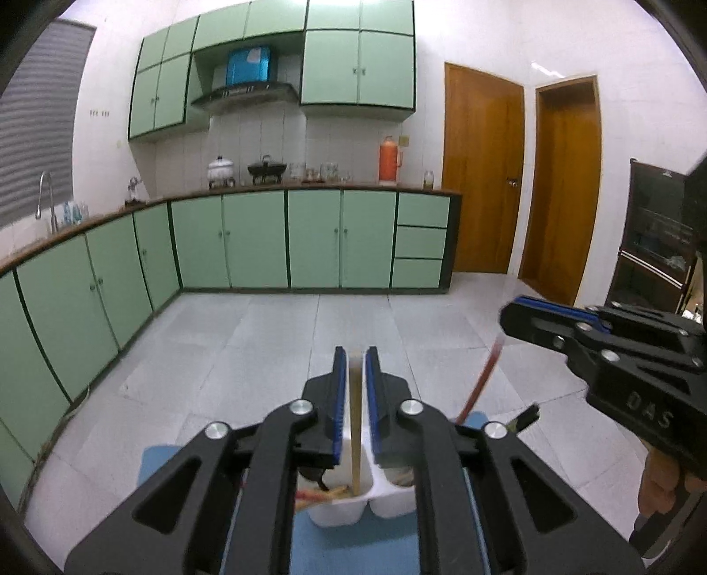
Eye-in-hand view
Question: the depth at the spot at pixel (442, 321)? In m, please. Round it.
Answer: The spot at pixel (442, 321) is at a depth of 1.7 metres.

Question: Can you see whether the spot at pixel (264, 248) or the spot at pixel (211, 343) is farther from the camera?
Answer: When the spot at pixel (264, 248) and the spot at pixel (211, 343) are compared by camera distance, the farther is the spot at pixel (264, 248).

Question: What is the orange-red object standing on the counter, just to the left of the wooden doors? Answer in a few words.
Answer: A thermos flask

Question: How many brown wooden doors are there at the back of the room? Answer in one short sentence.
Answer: There are two brown wooden doors.

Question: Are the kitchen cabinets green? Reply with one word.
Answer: Yes

Question: what depth is the white plastic two-compartment holder @ (340, 513) at
In m, please. Round it.
Answer: The distance from the camera to the white plastic two-compartment holder @ (340, 513) is 0.2 metres.

